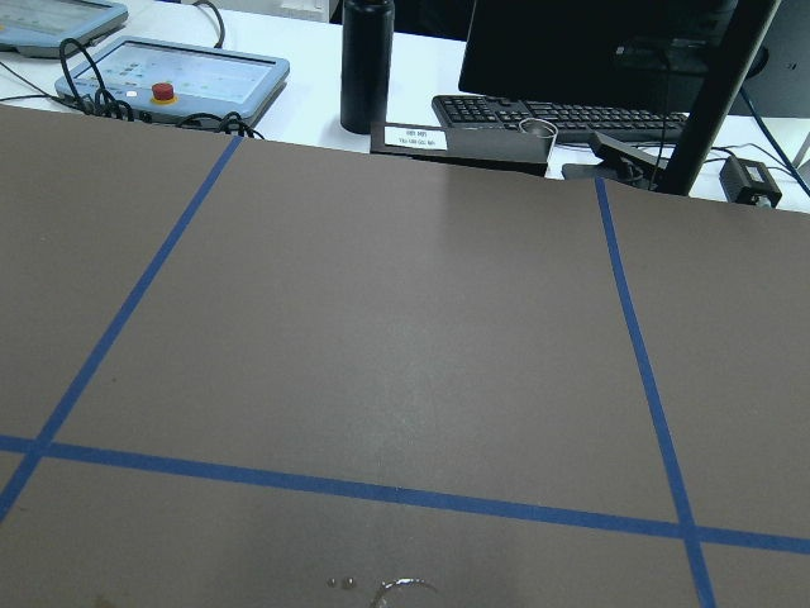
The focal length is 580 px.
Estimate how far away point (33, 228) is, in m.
0.50
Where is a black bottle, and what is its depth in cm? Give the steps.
Position in the image: (367, 82)
Opposite edges: (341, 66), (388, 67)
Apparent size = sqrt((388 - 341)**2 + (67 - 66)**2) = 47 px
Physical size ~ 6.5 cm
Depth = focal length * physical size / apparent size = 580 * 6.5 / 47 = 80.2 cm
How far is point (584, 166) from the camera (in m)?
0.82
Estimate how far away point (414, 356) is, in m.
0.44
